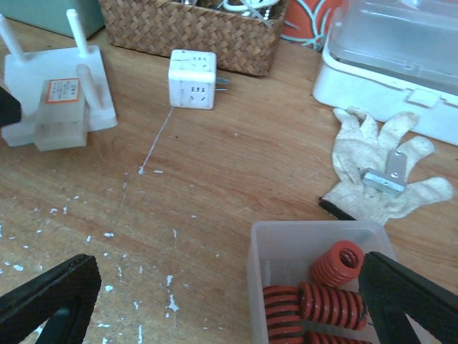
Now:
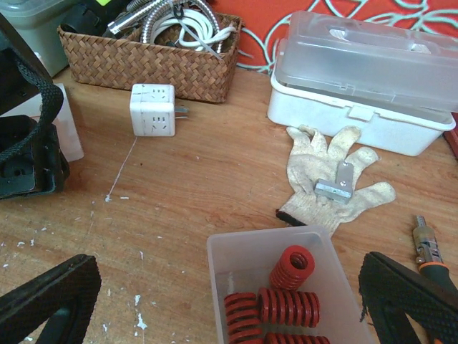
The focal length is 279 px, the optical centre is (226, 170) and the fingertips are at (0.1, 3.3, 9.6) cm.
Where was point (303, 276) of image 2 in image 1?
[351, 275]
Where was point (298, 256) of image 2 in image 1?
[347, 252]
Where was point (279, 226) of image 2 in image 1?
[327, 218]
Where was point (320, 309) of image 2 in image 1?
[364, 312]
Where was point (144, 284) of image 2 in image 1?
[177, 264]
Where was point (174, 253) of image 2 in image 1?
[209, 234]
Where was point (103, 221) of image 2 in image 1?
[136, 195]
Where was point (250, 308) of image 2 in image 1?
[292, 303]
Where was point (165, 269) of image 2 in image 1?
[199, 251]
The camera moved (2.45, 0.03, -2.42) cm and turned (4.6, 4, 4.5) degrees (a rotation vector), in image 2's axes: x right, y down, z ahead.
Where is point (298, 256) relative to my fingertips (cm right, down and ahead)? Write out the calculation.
Same point in image 1: (347, 252)
Lens distortion: small
Without the rotation = (347, 252) rotated by (-4.6, -4, -4.5) degrees = (334, 265)
Shift in x = 334 - 298 = 36 px
Pixels from centre = 334 - 226 = 108 px
Depth = (focal length * move right - pixels from centre * move ahead) / shift = (279 * 2.45 - 108 * (-2.42)) / 36 = (683.55 - (-261.36)) / 36 = 944.91 / 36 = 26.2 cm
Right of the camera = (x - centre x) * depth / focal length = (298 - 226) * 26.2 / 279 = 6.8 cm
Down from the camera = (y - centre y) * depth / focal length = (256 - 170) * 26.2 / 279 = 8.1 cm
Offset = (right, down, depth) - fingertips = (6.8, 8.1, 26.2) - (0.1, 3.3, 9.6) = (6.7, 4.8, 16.6) cm
Would the fingertips close on that exact spot? no
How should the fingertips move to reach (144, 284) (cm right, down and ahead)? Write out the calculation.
Same point in image 1: (177, 264)
Lens distortion: small
Without the rotation = (177, 264) rotated by (-4.6, -4, -4.5) degrees = (164, 296)
Shift in x = 164 - 144 = 20 px
Pixels from centre = 164 - 226 = -62 px
Depth = (focal length * move right - pixels from centre * move ahead) / shift = (279 * 2.45 - (-62) * (-2.42)) / 20 = (683.55 - 150.04) / 20 = 533.51 / 20 = 26.7 cm
Right of the camera = (x - centre x) * depth / focal length = (144 - 226) * 26.7 / 279 = -7.8 cm
Down from the camera = (y - centre y) * depth / focal length = (284 - 170) * 26.7 / 279 = 10.9 cm
Offset = (right, down, depth) - fingertips = (-7.8, 10.9, 26.7) - (0.1, 3.3, 9.6) = (-7.9, 7.6, 17.1) cm
Would the fingertips close on that exact spot? no
